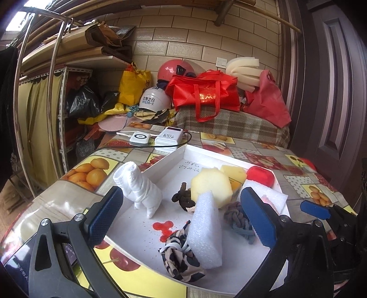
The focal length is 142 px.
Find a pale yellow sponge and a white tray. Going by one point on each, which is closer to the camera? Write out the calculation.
Pale yellow sponge: pixel (212, 186), depth: about 19.8 cm
White tray: pixel (165, 160), depth: about 29.0 cm
Depths: 19.8 < 29.0
Answer: pale yellow sponge
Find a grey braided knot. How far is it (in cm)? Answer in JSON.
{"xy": [236, 215], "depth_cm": 17.0}
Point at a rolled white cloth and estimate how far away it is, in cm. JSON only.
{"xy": [139, 188], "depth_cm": 16.0}
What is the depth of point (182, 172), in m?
0.32
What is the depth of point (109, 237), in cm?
13.8
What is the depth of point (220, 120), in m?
0.74
